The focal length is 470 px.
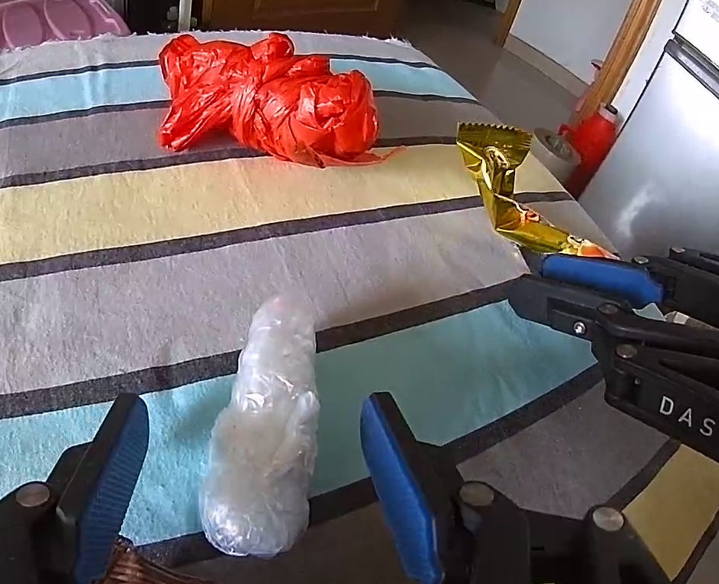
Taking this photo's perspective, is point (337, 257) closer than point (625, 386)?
No

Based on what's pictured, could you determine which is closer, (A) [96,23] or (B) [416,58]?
(B) [416,58]

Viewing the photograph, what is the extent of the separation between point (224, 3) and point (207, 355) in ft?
3.716

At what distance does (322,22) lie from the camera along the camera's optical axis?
1.238 metres

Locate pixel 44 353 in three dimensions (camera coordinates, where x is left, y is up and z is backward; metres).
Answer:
(0.094, -0.020, -0.118)

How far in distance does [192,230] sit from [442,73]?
264 millimetres

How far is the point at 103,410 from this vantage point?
11.6cm

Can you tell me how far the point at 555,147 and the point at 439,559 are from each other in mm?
1074

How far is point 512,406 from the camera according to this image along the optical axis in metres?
0.163

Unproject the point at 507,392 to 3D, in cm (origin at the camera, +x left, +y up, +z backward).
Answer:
(-5.6, -3.7, -16.6)

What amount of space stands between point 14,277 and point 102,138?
0.087 m

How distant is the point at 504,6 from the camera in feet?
9.625

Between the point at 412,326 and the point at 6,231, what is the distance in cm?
15.6

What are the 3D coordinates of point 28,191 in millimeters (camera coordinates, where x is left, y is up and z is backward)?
(131, 41, -152)

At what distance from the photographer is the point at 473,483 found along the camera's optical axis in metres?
0.084

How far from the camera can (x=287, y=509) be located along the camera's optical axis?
10.0cm

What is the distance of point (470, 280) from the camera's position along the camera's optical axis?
196 mm

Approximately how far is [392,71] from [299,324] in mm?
250

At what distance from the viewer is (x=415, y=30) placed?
1.973 meters

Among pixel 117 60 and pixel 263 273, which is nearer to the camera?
pixel 263 273

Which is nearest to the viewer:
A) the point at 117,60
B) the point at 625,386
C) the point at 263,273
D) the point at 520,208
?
the point at 625,386

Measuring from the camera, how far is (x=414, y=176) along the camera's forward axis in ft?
0.759

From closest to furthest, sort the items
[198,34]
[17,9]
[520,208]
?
1. [520,208]
2. [198,34]
3. [17,9]
